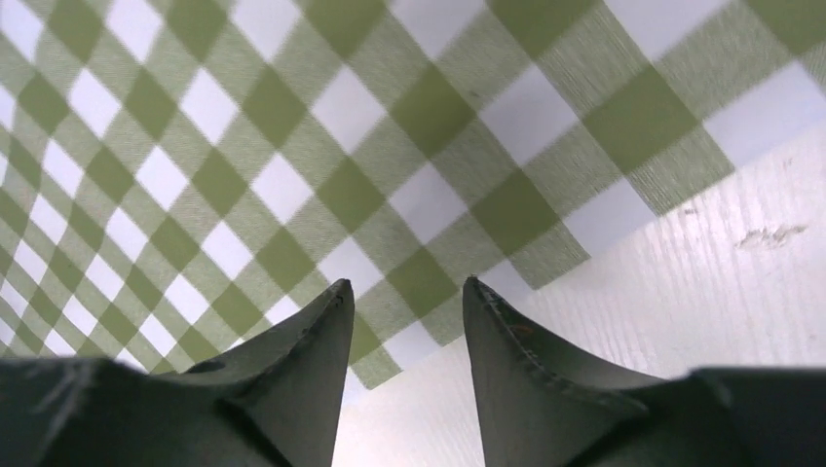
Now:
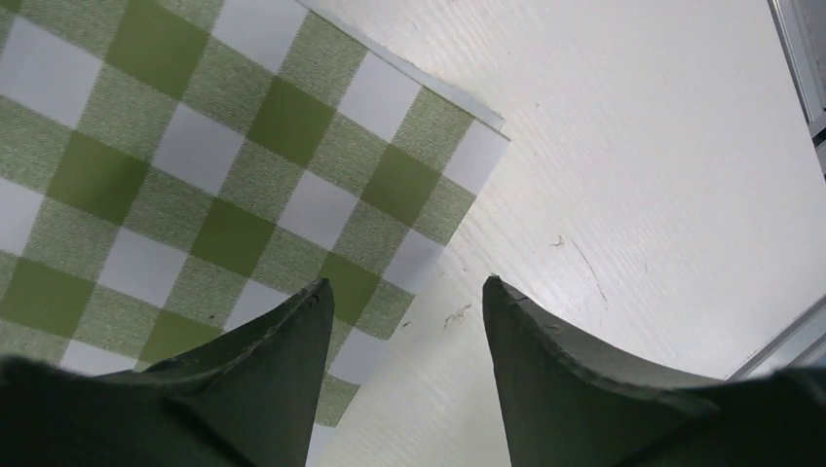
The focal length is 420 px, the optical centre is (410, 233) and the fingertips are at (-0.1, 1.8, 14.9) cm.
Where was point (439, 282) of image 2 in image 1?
[776, 173]
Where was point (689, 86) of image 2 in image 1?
out of view
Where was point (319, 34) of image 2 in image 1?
out of view
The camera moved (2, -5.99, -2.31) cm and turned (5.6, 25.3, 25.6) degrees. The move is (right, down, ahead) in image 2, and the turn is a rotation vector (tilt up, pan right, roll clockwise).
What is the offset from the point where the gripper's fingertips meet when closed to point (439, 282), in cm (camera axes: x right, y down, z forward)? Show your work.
In image 1: (776, 173)
Lens distortion: small
Corrected for the turn = (776, 173) rotated by (-5.6, -25.3, -25.6) degrees = (493, 139)
Disparity in y = 139 - 282 = -143 px
Pixels from centre = 139 - 233 = -94 px
Depth = (focal length · move down - pixels from centre · move ahead) / disparity = (420 · (-5.99) - (-94) · (-2.31)) / (-143) = (-2515.8 - 217.14) / (-143) = -2732.94 / (-143) = 19.1 cm
Right of the camera = (x - centre x) · depth / focal length = (439 - 410) · 19.1 / 420 = 1.3 cm
Down from the camera = (y - centre y) · depth / focal length = (282 - 233) · 19.1 / 420 = 2.2 cm
From the fingertips = (right, down, depth) - fingertips = (1.3, 2.2, 19.1) - (-0.1, 1.8, 14.9) = (1.4, 0.4, 4.2) cm
Is that point where the fingertips would close? no
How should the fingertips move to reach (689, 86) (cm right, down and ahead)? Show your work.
In image 1: out of view, so can't triangulate
Depth by eye ≈ 19.8 cm
Right of the camera ≈ 13.3 cm
Down from the camera ≈ -7.0 cm
From the fingertips = (right, down, depth) - fingertips = (13.3, -7.0, 19.8) - (-0.1, 1.8, 14.9) = (13.4, -8.8, 4.9) cm
Is that point where the fingertips would close? no
